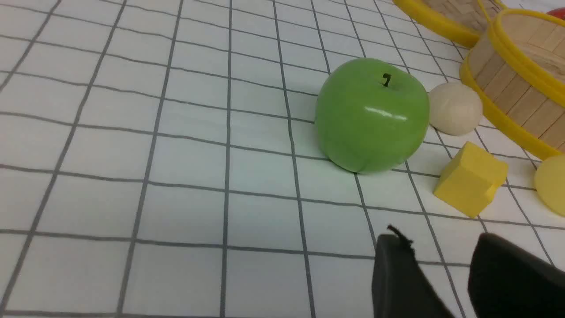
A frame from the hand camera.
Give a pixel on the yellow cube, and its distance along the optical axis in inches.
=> (469,178), 11.0 inches
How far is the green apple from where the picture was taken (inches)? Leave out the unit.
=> 9.5
